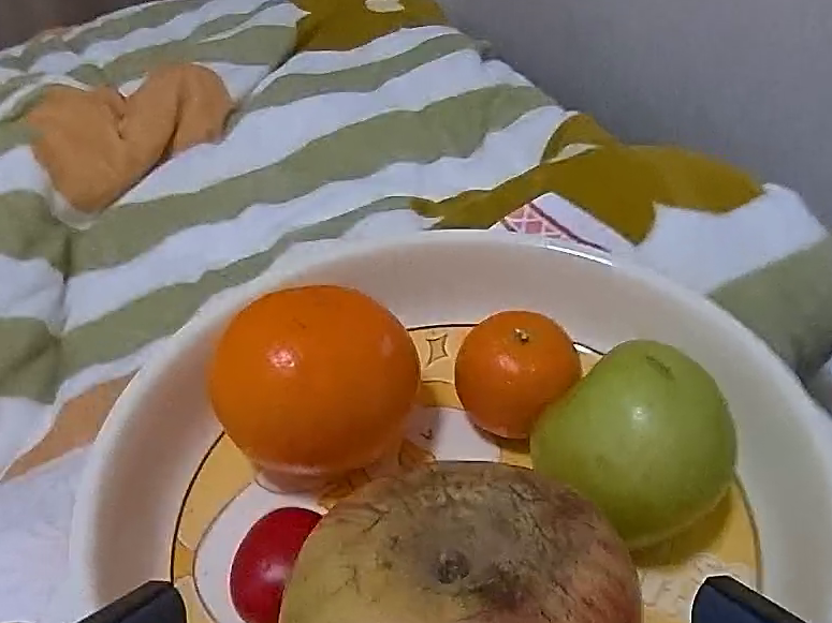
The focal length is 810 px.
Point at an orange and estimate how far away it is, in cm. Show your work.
Pixel: (311, 372)
Opposite edges: (208, 381), (419, 381)
Size in the image = 419 - 208 = 211 px
Physical size ~ 5.8 cm
Distance = focal length * physical size / size in the image = 810 * 5.8 / 211 = 22.3 cm
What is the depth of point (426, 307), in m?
0.266
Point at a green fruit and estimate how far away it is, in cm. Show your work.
Pixel: (645, 435)
Opposite edges: (581, 380), (710, 509)
Size in the image = sqrt((710 - 581)**2 + (509 - 380)**2) = 182 px
Physical size ~ 4.6 cm
Distance = focal length * physical size / size in the image = 810 * 4.6 / 182 = 20.5 cm
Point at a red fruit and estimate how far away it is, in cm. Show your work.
Pixel: (269, 547)
Opposite edges: (245, 620), (289, 506)
Size in the image = sqrt((289 - 245)**2 + (620 - 506)**2) = 122 px
Physical size ~ 3.0 cm
Distance = focal length * physical size / size in the image = 810 * 3.0 / 122 = 19.9 cm
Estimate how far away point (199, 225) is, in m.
0.647
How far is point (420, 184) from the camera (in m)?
0.651
